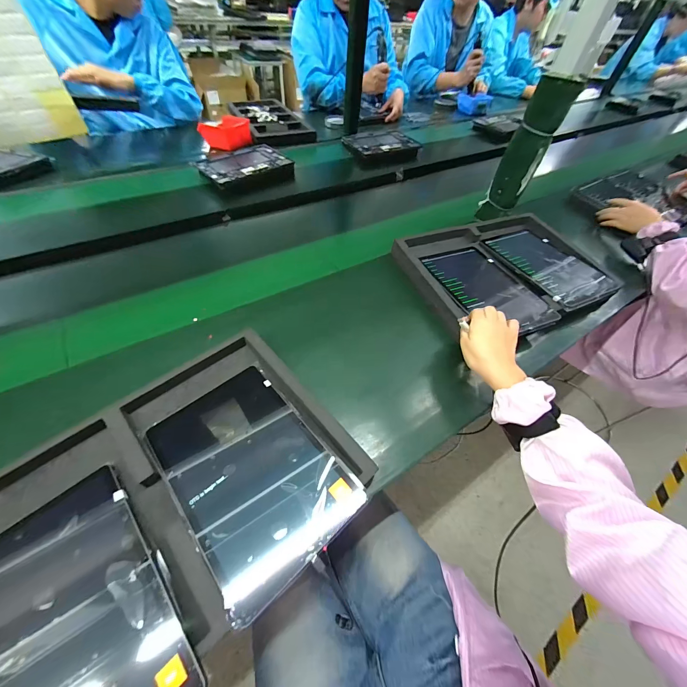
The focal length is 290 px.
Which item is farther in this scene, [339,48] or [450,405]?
[339,48]

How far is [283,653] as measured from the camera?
15.55 inches

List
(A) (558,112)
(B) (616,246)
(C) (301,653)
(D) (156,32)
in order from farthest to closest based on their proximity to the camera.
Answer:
(D) (156,32) → (B) (616,246) → (A) (558,112) → (C) (301,653)

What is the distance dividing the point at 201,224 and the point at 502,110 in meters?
1.845

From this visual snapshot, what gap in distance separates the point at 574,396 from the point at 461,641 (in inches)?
58.45

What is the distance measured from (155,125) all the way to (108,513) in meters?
1.387

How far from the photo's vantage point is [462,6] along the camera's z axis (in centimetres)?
138.0

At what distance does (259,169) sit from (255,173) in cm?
1.8

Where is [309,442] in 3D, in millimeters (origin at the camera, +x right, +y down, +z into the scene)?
(-45, 130, 379)

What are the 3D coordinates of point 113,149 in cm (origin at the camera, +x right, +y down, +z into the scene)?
(-88.6, -74.7, 111.1)

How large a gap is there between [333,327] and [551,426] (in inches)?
14.99

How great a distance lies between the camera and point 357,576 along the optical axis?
48.3 cm

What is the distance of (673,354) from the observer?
2.637 ft

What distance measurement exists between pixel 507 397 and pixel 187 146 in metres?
1.407

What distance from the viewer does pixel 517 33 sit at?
163.0cm

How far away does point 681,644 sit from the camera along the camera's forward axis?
214 millimetres

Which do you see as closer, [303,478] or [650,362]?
[303,478]

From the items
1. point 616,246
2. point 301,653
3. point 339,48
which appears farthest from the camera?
point 339,48

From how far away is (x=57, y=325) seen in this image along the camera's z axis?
0.492 meters

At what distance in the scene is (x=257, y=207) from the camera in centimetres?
95.8

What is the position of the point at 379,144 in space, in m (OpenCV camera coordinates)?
(0.128, -0.701, 1.015)

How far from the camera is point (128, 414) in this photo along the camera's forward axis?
39.1 cm
